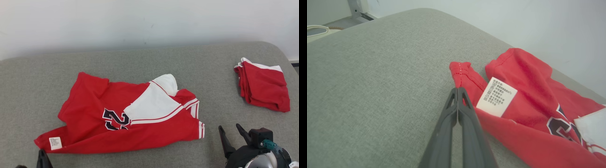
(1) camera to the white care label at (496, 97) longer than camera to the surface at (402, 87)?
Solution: no
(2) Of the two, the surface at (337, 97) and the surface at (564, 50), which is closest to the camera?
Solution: The surface at (337, 97) is the nearer one.
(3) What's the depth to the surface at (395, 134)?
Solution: It's 0.133 m away.
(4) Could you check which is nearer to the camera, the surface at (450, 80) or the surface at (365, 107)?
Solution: The surface at (365, 107) sits closer.
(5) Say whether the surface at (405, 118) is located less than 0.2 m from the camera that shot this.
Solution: yes
